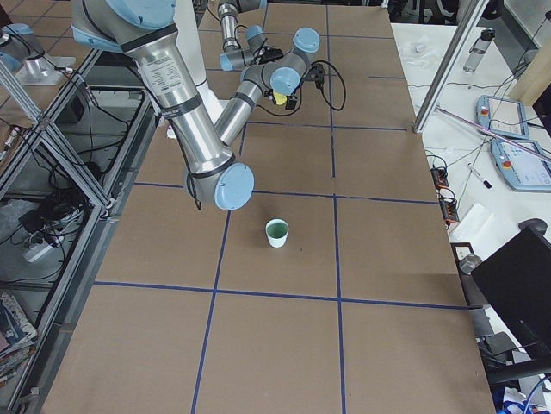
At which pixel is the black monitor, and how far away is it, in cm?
(513, 283), 83.9 cm
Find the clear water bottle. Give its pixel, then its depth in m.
(480, 46), 1.814 m
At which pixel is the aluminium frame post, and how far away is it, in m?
(473, 15), 1.017 m
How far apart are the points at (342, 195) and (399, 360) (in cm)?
59.1
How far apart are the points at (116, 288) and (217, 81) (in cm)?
112.6
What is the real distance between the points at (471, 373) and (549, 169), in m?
1.056
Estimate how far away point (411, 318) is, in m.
0.975
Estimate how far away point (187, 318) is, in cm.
97.5
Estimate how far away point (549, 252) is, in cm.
73.2
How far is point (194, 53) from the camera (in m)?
1.177
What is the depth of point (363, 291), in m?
1.025
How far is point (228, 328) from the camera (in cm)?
95.9
